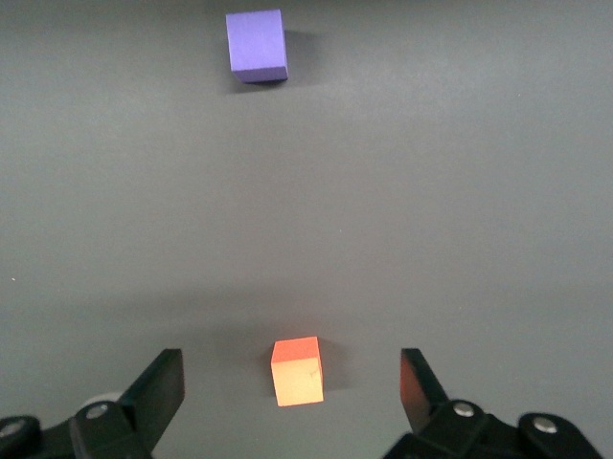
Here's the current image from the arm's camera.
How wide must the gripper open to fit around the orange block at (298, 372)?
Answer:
Roughly 2.5 inches
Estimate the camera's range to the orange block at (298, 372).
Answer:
Roughly 18.7 inches
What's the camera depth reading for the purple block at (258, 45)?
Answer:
Roughly 16.2 inches
